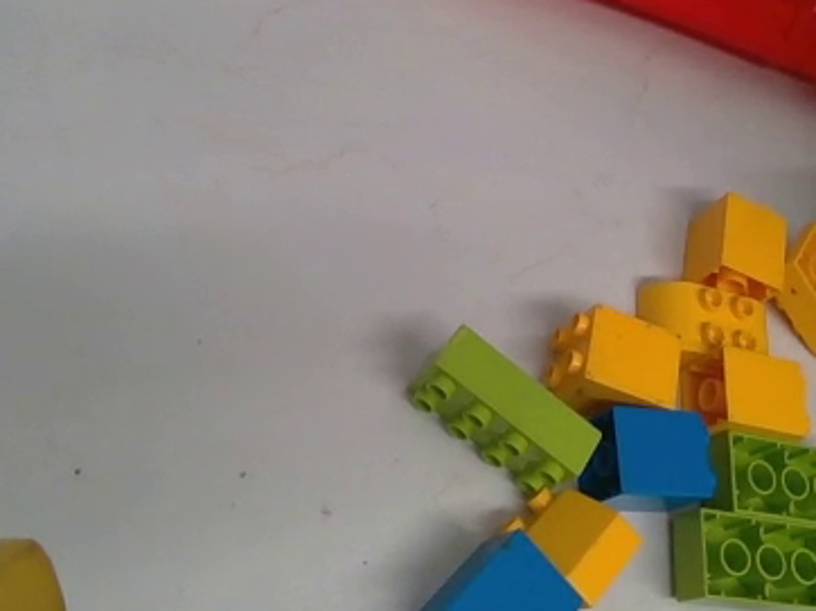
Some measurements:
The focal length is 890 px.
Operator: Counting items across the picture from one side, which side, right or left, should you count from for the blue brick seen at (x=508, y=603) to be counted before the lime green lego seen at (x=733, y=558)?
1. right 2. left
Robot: 2.
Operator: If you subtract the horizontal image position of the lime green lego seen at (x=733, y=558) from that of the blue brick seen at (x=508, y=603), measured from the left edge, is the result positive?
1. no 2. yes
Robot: 1.
